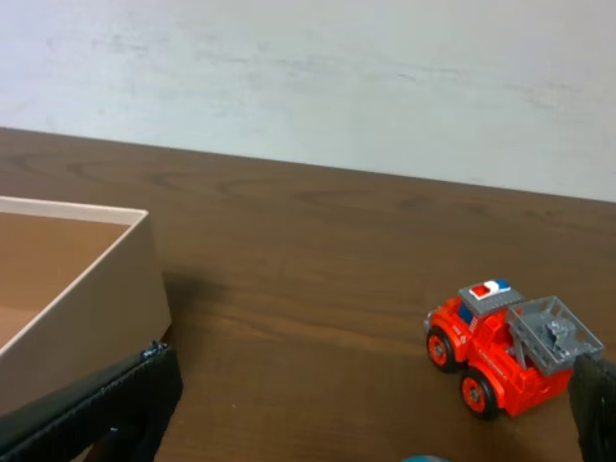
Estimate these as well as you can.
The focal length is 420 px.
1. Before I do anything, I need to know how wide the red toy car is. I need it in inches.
3.3
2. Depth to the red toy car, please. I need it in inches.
9.8
